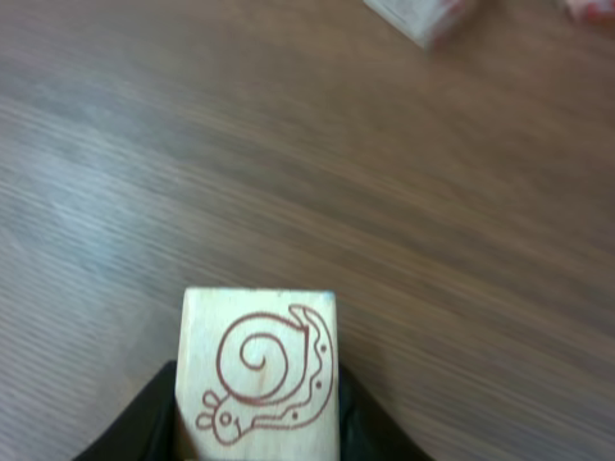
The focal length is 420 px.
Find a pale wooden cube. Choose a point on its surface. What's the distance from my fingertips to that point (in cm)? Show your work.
Where the fingertips would meet: pixel (255, 381), depth ≈ 9.5 cm
Pale wooden cube: pixel (255, 386), depth ≈ 7.5 cm
Forward = object depth − fingertip depth = 7.5 − 9.5 = -2.0 cm
Right of the fingertips ≈ 0.0 cm
Down from the fingertips ≈ -0.6 cm
Straight-line distance = √(forward² + right² + down²) = √((-2.0)² + 0.0² + (-0.6)²) = 2.1 cm
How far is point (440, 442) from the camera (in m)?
0.114
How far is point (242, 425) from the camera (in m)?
0.074
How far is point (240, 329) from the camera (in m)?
0.078
